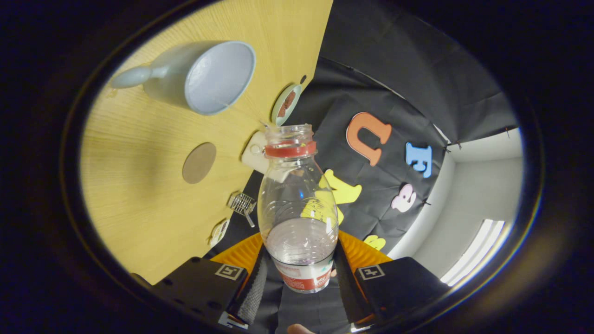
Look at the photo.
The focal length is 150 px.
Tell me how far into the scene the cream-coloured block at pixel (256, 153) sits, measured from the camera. 450 millimeters
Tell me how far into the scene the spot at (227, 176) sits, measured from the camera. 510 millimeters
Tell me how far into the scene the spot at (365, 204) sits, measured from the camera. 944 millimeters
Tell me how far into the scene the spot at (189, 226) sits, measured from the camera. 384 millimeters
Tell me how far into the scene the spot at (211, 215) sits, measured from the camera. 520 millimeters
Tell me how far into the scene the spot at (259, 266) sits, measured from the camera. 83 millimeters
